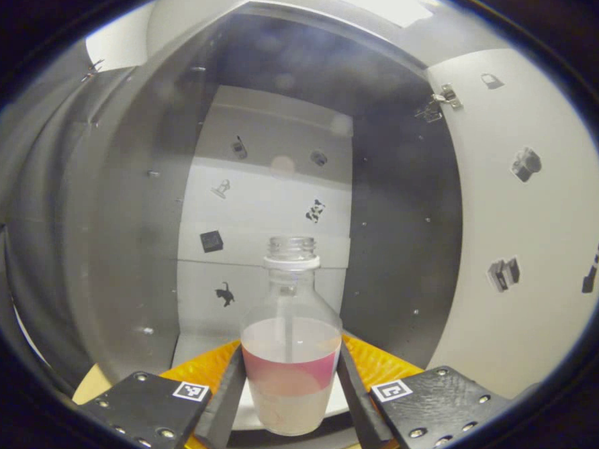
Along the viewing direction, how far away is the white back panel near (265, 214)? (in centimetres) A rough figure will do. 41 centimetres
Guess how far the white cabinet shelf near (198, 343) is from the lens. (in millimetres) 303 millimetres
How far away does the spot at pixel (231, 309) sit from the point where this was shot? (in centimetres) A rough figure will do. 37 centimetres
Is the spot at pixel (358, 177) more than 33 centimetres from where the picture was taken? yes
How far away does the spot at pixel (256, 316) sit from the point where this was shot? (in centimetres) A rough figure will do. 10 centimetres
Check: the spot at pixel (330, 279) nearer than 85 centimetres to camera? yes
